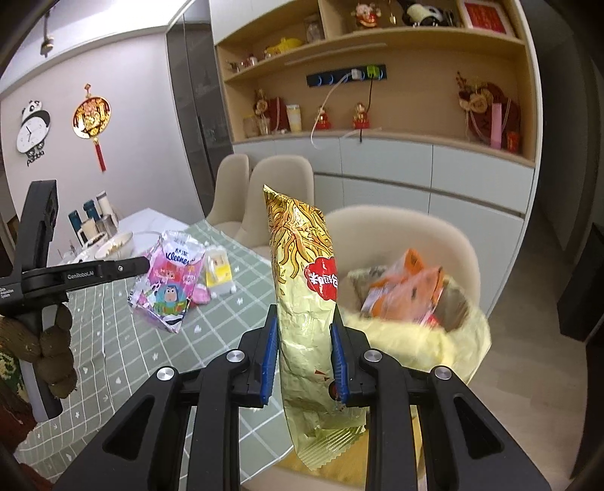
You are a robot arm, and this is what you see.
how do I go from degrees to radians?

Multiply the degrees by pi and divide by 180.

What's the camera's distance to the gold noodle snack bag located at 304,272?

roughly 11.5 cm

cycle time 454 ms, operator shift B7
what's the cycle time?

454 ms

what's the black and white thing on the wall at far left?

a panda-shaped clock

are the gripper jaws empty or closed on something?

They're closed on an item, holding it upright.

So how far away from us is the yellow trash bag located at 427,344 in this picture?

roughly 20.3 cm

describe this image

A gripper holds a gold snack package in front of a dining table with a checked cloth, beige chairs and a lined bin, with wall shelves of ornaments behind.

